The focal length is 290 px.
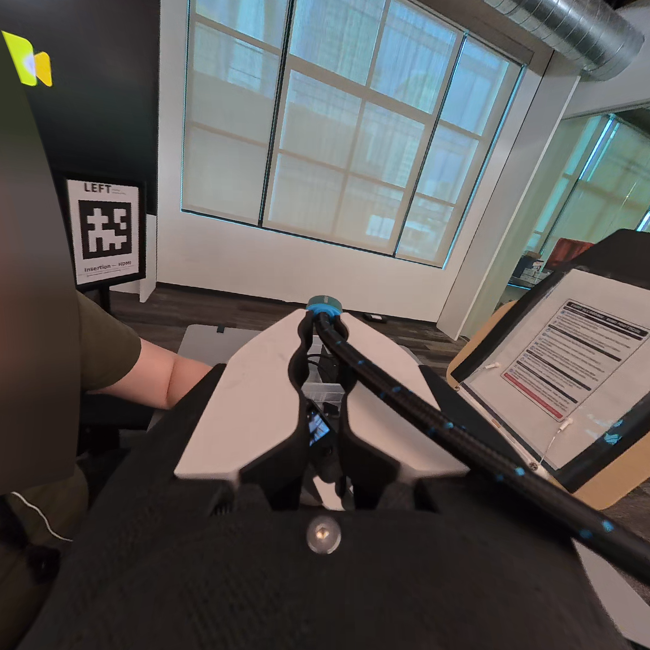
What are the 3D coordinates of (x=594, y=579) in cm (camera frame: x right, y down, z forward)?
(42.2, 39.9, 43.9)

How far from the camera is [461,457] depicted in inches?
2.51

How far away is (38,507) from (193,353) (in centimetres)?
41.5

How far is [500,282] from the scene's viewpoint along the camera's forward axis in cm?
344.1

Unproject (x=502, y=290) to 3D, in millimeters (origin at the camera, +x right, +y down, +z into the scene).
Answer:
(2112, -390, 3445)

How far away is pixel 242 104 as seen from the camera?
2519 mm

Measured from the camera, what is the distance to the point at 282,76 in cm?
250.7

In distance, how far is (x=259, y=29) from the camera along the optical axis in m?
2.35

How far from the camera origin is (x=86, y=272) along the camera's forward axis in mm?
805

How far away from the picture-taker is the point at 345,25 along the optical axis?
2468mm

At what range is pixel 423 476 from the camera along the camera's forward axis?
0.06 metres

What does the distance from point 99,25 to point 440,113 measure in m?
2.88

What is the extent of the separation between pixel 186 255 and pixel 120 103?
1731 millimetres

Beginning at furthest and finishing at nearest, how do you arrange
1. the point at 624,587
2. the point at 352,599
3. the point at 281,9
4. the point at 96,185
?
the point at 281,9, the point at 96,185, the point at 624,587, the point at 352,599

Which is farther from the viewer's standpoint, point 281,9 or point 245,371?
point 281,9

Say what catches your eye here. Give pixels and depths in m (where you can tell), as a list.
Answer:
- black braided HDMI cable (412, 401)
- marker sign (105, 229): 0.814 m
- printed sheet (566, 364): 0.472 m

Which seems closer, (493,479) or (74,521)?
(493,479)

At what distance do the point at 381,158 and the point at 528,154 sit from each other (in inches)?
58.14
